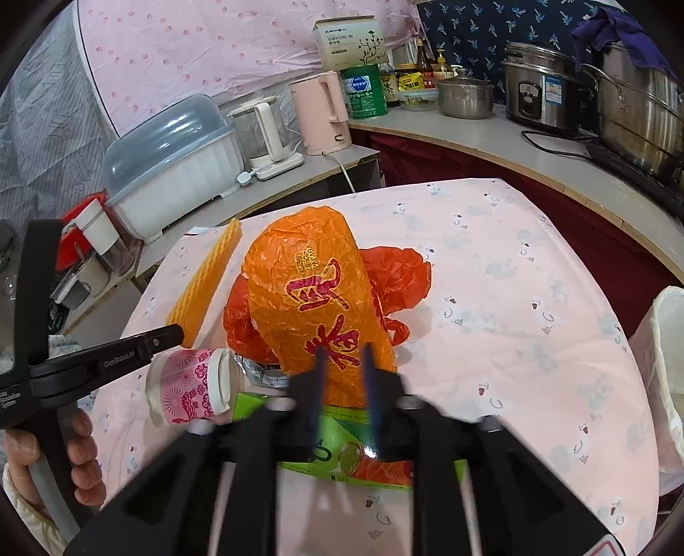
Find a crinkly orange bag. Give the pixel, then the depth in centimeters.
(316, 291), 13.0 centimetres
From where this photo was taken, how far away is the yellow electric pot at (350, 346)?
No yellow electric pot in view, so I can't say.
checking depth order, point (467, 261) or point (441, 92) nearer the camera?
Point (467, 261) is closer to the camera.
